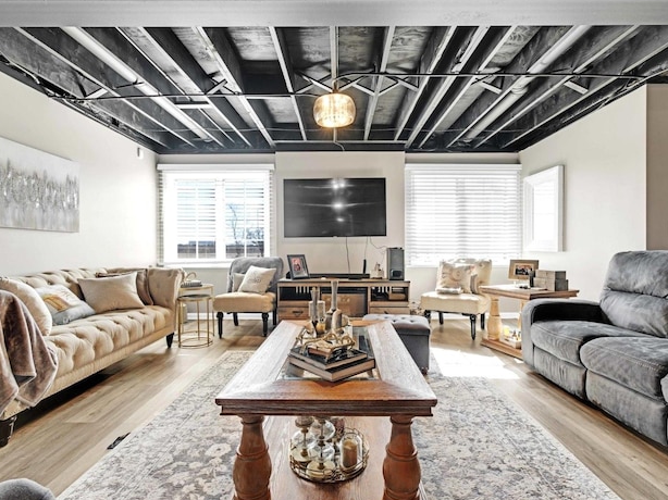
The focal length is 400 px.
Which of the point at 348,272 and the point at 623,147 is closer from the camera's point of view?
the point at 623,147

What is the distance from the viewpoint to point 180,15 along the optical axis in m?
2.12

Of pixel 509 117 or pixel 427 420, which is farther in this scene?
pixel 509 117

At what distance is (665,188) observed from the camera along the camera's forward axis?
339 cm

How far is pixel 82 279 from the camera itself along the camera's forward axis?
3.60 metres

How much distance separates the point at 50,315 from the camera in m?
2.79

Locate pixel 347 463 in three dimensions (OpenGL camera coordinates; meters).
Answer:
(0.05, -0.84, -1.55)

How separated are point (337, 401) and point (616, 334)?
220cm

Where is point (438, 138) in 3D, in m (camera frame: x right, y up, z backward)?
(1.50, 1.59, -5.66)

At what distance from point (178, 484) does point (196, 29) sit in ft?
8.82

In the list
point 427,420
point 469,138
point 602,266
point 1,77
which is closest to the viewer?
point 427,420

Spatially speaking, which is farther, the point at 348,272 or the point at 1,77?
the point at 348,272

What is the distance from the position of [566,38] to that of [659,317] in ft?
6.56

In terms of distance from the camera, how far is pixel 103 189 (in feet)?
14.7

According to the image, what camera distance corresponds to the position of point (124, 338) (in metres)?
3.17

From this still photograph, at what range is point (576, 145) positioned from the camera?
4359 mm

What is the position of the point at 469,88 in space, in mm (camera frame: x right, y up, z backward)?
(1344, 1601, -3927)

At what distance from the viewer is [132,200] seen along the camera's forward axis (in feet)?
16.6

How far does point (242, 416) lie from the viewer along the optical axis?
1412mm

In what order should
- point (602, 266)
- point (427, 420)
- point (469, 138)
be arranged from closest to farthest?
point (427, 420) < point (602, 266) < point (469, 138)

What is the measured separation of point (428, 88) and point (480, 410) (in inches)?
118

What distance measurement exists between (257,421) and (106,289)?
286 centimetres

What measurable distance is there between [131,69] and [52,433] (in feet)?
8.63
